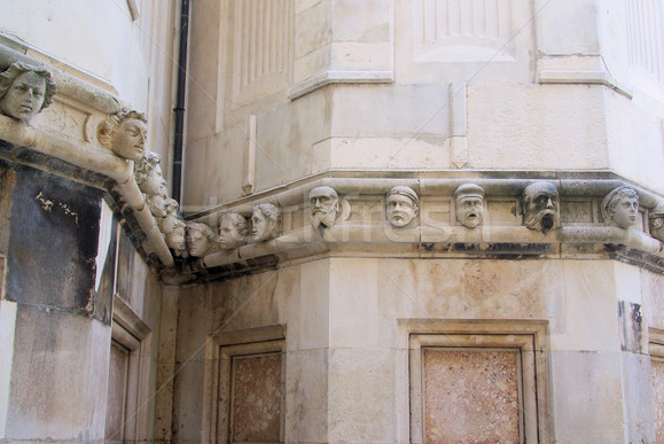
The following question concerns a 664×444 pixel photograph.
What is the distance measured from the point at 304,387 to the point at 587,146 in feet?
8.72

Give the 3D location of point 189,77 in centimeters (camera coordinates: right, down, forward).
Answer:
(-127, -129, 762)

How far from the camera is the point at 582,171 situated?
20.0ft

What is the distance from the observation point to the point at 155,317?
6941mm

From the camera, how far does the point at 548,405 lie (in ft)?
19.0

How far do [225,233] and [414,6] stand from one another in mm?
2264

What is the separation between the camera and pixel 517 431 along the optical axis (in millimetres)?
5889

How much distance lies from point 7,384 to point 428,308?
287cm

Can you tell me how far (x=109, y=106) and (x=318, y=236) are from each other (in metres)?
1.84

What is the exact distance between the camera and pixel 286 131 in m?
6.63

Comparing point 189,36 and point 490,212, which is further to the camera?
point 189,36

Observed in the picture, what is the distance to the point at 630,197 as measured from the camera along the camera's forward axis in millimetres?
5867

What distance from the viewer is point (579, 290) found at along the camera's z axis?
19.5 ft

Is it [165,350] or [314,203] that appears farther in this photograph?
[165,350]

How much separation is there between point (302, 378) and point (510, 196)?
195cm

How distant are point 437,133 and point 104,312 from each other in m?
2.68

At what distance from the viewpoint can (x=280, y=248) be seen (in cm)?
630

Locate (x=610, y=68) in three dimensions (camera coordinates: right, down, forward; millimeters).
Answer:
(2093, -1154, 6431)

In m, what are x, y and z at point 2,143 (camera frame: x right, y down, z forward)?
(-1.65, -0.39, 4.28)

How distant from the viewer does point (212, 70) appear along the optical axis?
7420mm
